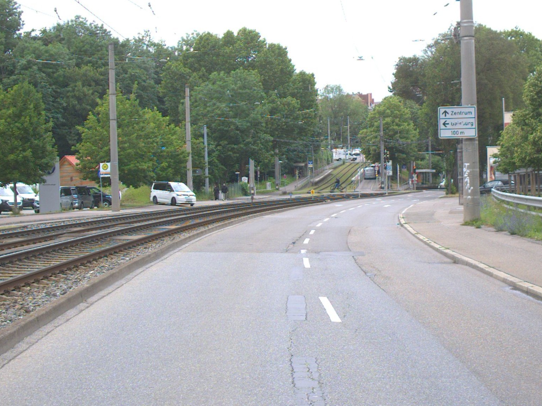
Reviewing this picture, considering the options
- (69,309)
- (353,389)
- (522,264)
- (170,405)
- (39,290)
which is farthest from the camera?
(522,264)

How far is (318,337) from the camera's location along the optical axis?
1214 centimetres

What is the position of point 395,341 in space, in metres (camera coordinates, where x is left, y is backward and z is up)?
(-1.21, -11.82, -1.35)

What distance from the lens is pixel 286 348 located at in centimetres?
1141

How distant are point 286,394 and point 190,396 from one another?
2.29ft

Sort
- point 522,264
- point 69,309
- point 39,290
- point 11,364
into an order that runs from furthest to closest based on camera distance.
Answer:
1. point 522,264
2. point 39,290
3. point 69,309
4. point 11,364

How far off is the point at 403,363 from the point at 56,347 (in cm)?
314

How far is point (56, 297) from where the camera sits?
50.8 feet

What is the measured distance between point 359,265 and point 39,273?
6.49 meters

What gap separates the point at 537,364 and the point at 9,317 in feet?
19.2

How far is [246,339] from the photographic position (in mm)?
11786

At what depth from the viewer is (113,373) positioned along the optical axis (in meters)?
9.60

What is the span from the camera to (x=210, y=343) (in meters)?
11.5

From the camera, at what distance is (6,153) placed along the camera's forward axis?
237ft

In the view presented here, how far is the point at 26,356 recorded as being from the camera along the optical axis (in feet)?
34.7

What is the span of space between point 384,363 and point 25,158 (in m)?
63.0

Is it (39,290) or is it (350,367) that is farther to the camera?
(39,290)

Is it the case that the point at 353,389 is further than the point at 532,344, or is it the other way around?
the point at 532,344

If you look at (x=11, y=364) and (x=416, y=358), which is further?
(x=416, y=358)

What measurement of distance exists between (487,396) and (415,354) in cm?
209

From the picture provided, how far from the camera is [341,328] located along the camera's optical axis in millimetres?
13007

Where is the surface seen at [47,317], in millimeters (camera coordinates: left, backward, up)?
(2317, -12501, -1181)

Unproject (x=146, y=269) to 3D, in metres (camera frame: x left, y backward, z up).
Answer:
(2.18, -21.18, -1.16)
